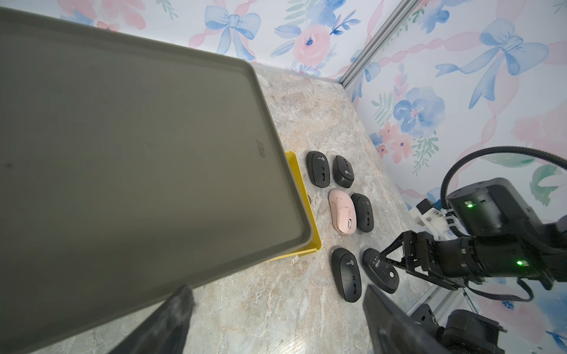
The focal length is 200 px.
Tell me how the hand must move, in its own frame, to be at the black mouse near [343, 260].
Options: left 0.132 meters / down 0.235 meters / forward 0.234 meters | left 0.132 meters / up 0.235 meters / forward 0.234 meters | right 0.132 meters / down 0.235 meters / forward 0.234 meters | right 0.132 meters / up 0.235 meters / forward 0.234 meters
right 0.132 meters / down 0.235 meters / forward 0.234 meters
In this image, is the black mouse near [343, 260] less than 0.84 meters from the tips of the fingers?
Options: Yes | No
Yes
